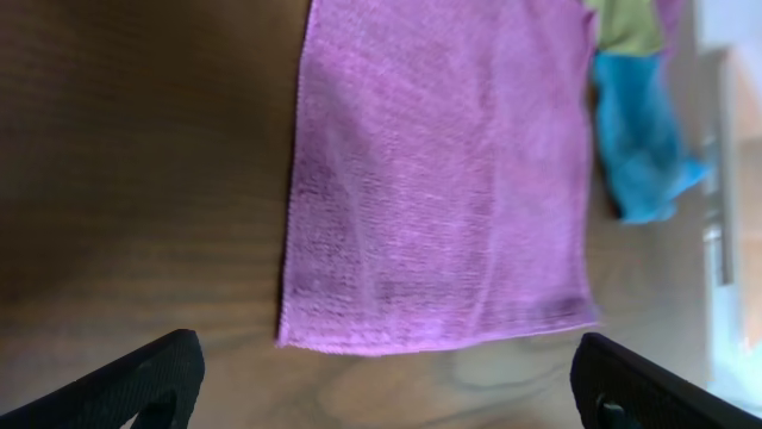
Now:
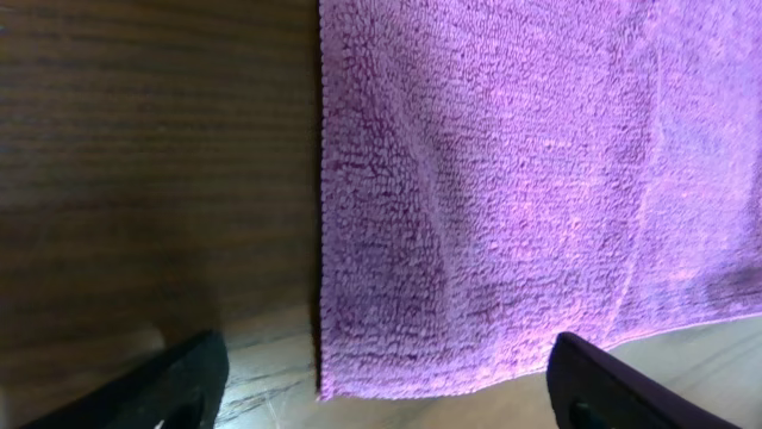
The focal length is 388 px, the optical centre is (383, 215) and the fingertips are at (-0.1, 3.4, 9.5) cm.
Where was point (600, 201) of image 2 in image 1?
[464, 238]
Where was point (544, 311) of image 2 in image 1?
[427, 304]
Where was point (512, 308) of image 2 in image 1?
[405, 298]
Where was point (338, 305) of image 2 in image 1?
[296, 278]
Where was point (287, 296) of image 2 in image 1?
[262, 273]
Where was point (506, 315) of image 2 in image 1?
[401, 301]
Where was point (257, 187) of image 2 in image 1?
[252, 200]
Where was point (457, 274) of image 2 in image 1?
[370, 269]
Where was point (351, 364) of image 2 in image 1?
[302, 315]
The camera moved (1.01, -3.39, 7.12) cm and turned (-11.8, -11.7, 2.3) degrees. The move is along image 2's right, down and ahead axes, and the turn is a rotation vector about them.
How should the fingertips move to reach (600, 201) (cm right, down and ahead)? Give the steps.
In image 1: (464, 238)
Lens distortion: small
Corrected for the turn = (464, 238) rotated by (11.8, 11.7, -2.3) degrees = (553, 151)
Shift in y = 151 - 201 = -50 px
Pixels from centre = 151 - 215 = -64 px
Depth = (focal length · move down - pixels from centre · move ahead) / shift = (388 · (-3.39) - (-64) · 7.12) / (-50) = (-1315.32 - (-455.68)) / (-50) = -859.64 / (-50) = 17.2 cm
Right of the camera = (x - centre x) · depth / focal length = (600 - 383) · 17.2 / 388 = 9.6 cm
Down from the camera = (y - centre y) · depth / focal length = (201 - 215) · 17.2 / 388 = -0.6 cm
Offset = (right, down, depth) - fingertips = (9.6, -0.6, 17.2) - (-0.1, 3.4, 9.5) = (9.7, -4.0, 7.7) cm
Between the fingers? no
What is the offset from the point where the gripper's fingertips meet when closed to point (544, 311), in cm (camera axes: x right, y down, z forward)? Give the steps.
In image 1: (427, 304)
Lens distortion: small
Corrected for the turn = (427, 304) rotated by (11.8, 11.7, -2.3) degrees = (510, 221)
Shift in y = 221 - 311 = -90 px
Pixels from centre = 221 - 215 = 6 px
Depth = (focal length · move down - pixels from centre · move ahead) / shift = (388 · (-3.39) - 6 · 7.12) / (-90) = (-1315.32 - 42.72) / (-90) = -1358.04 / (-90) = 15.1 cm
Right of the camera = (x - centre x) · depth / focal length = (544 - 383) · 15.1 / 388 = 6.3 cm
Down from the camera = (y - centre y) · depth / focal length = (311 - 215) · 15.1 / 388 = 3.7 cm
Offset = (right, down, depth) - fingertips = (6.3, 3.7, 15.1) - (-0.1, 3.4, 9.5) = (6.4, 0.3, 5.6) cm
Between the fingers? no
